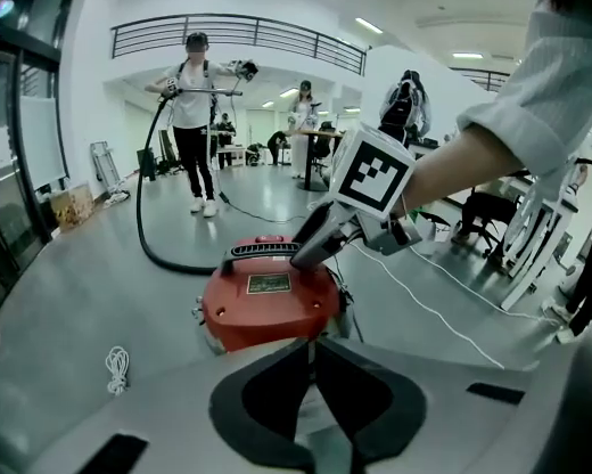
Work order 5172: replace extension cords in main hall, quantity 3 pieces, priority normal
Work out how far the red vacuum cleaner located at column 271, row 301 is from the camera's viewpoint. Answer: 21.6 cm
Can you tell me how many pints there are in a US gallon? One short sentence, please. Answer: There are 8 pints in a US gallon.
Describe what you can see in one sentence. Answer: A red machine with a dark hose sits on the grey floor of a bright room, with someone's arm and a gripper carrying a black-and-white marker reaching toward it while other people stand or work in the background.
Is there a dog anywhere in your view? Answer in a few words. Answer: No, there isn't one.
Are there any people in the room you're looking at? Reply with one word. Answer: Yes
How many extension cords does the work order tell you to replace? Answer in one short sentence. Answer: The work order calls for 3 extension cords.
